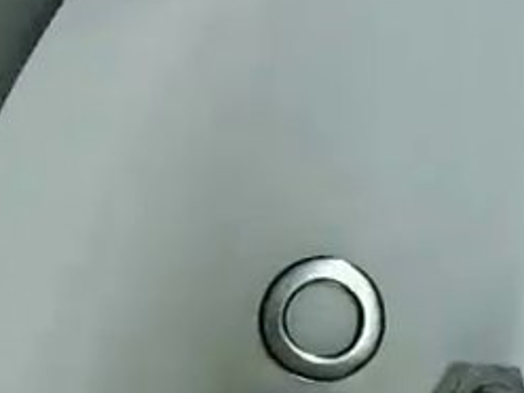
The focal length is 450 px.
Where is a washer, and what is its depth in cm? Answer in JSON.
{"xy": [341, 273], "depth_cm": 13.1}
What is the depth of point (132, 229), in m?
0.135
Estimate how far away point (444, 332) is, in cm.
12.8
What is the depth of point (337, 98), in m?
0.141
